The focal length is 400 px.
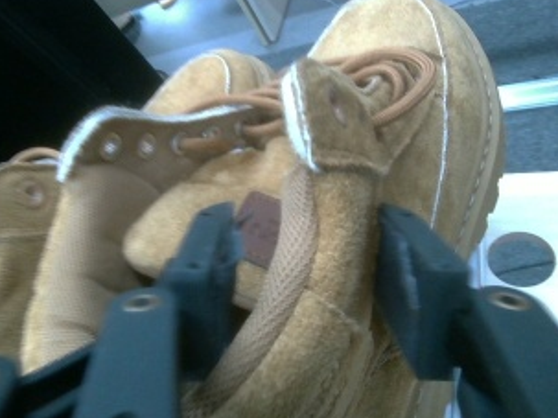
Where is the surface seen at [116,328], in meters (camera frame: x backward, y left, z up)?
(-0.061, 0.025, -0.018)

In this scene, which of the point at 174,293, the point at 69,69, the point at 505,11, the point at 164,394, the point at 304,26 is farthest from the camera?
the point at 304,26

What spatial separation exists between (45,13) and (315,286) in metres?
0.949

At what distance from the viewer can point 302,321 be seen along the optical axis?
10.4 cm

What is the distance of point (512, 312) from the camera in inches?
2.63

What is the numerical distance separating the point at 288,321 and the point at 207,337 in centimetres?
2.8

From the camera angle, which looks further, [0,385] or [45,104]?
[45,104]

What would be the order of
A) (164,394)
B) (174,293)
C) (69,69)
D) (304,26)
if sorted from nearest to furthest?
(164,394), (174,293), (69,69), (304,26)

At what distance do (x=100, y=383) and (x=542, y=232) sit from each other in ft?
1.235

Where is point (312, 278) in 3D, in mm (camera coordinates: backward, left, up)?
(-108, -9, -19)

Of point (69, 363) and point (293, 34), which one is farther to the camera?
point (293, 34)

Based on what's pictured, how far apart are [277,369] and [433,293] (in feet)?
0.137

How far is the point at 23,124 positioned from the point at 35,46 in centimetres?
17.3

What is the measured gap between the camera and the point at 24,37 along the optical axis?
79.4 cm

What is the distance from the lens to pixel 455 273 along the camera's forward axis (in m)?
0.072

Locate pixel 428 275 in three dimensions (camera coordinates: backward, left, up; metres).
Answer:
(-0.073, -0.027, -0.012)

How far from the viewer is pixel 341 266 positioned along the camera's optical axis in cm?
10.0

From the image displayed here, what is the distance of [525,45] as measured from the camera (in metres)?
1.121

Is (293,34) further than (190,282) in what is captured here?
Yes

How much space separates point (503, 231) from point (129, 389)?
0.369 meters

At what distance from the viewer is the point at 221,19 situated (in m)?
1.824

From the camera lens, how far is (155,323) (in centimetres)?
6.2

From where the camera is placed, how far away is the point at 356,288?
91 millimetres
